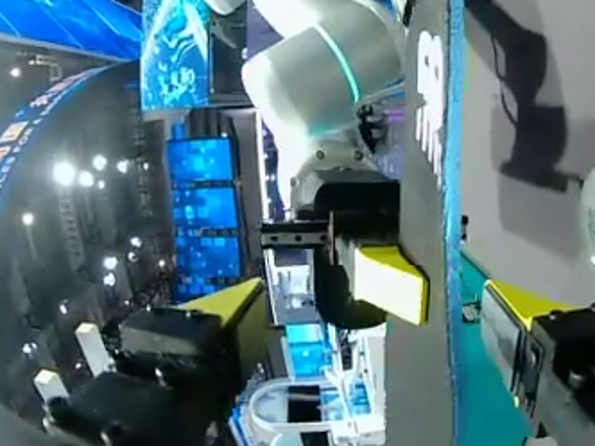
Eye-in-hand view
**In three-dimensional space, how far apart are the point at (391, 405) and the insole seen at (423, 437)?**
5.2 centimeters

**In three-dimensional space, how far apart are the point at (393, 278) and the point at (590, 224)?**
9.3 centimeters

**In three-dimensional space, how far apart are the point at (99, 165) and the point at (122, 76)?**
151.0 centimeters

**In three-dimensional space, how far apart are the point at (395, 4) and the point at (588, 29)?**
155.1 centimeters

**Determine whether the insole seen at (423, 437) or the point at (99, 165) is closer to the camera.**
the insole seen at (423, 437)

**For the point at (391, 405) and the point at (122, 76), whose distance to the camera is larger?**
the point at (122, 76)

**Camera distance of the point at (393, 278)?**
15.2 centimeters

